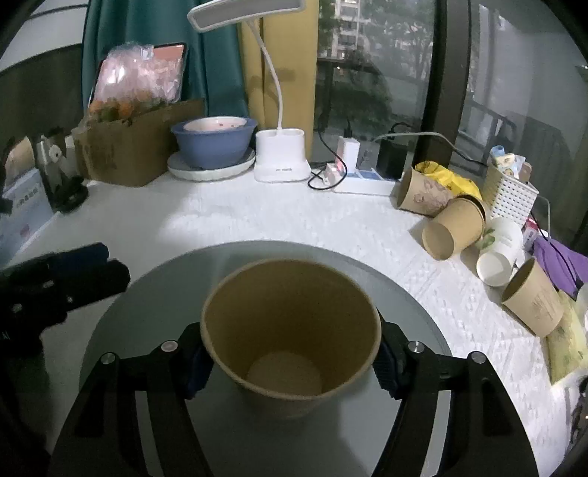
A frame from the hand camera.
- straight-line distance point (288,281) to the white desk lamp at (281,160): 335 millimeters
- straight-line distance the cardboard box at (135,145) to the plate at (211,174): 154 millimeters
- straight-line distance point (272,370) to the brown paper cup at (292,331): 35 millimeters
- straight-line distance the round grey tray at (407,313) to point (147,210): 361 millimeters
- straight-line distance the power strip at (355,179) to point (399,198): 83 millimeters
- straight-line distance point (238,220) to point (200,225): 50 millimeters
